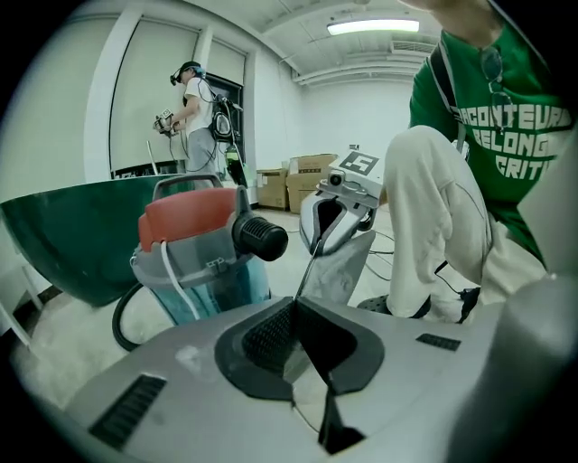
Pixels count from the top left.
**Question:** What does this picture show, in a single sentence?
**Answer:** The picture shows a gripper's view of a room in which one person crouches nearby and another stands in the background, with a red-topped device on the floor between them.

**Question:** Range to the point at column 362, row 188? Report lengths in inches.
**Answer:** 8

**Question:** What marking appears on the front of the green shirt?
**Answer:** The green shirt bears white block lettering.

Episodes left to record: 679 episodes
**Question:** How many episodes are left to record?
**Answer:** There are 679 episodes left to record.

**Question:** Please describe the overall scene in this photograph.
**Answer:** The photograph shows an indoor room with pale walls, viewed through a wide-angle lens with gripper parts in the foreground. A device with a red top and a black cylindrical fitting stands on the floor, next to a person crouching in a green shirt and light trousers. In the background, another person wearing headgear and a backpack stands near some cardboard boxes.

